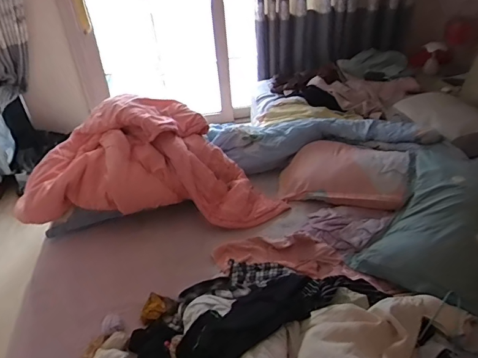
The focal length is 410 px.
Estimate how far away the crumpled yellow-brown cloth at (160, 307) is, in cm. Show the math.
Edges: (142, 309), (176, 309)
True span ≈ 10.9 cm
Apparent span = 176 - 142 = 34 px
Distance from the camera = focal length × true span / apparent span = 410 × 10.9 / 34 = 131.4 cm
